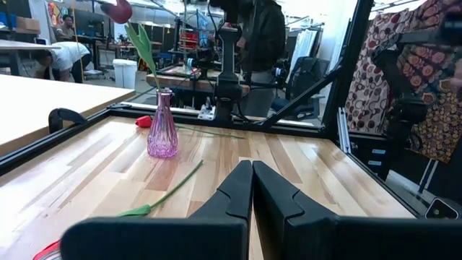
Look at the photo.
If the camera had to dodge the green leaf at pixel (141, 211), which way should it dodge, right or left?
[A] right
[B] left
[A]
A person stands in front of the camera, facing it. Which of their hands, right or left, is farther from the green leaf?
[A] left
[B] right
[A]
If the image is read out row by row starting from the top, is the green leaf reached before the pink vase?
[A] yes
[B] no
[B]
